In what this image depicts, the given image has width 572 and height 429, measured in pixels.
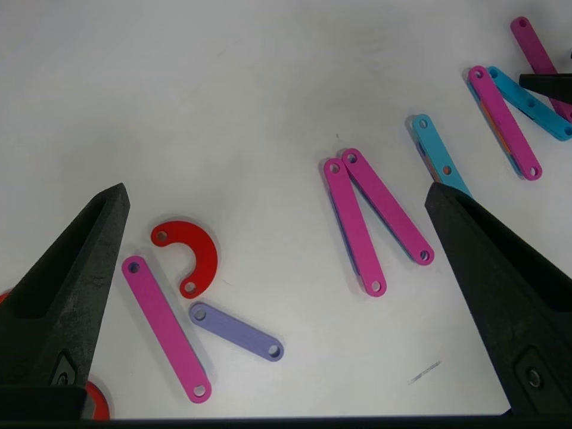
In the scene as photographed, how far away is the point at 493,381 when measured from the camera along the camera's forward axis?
1.243ft

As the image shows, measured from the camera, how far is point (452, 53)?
412 millimetres

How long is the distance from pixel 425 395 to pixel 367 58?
1.064 ft

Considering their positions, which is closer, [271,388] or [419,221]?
[271,388]

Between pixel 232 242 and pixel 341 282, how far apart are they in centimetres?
10.5

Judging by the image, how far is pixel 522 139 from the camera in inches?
15.98

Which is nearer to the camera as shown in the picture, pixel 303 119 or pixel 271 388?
pixel 271 388

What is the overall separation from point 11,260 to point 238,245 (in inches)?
7.34

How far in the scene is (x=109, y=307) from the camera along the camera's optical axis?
30.5 cm

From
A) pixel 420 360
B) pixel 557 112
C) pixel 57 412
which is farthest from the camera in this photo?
pixel 557 112

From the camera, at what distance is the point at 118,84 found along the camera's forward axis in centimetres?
32.9

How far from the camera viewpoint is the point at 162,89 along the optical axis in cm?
33.8

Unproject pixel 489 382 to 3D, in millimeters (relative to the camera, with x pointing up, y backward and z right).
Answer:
(-157, -378, 190)

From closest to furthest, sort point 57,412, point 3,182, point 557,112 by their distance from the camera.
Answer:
1. point 57,412
2. point 3,182
3. point 557,112

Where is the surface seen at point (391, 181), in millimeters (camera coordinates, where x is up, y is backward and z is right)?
(32, -379, 100)

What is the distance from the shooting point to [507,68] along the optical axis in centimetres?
42.6

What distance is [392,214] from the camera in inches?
14.31

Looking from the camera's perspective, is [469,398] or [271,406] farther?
[469,398]

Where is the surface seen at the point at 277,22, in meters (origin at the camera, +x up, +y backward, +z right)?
(0.186, -0.372, -0.008)

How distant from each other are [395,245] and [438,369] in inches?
4.74

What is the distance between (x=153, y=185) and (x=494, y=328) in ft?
0.940

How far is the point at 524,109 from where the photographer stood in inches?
16.47

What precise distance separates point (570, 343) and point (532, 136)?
1.358ft
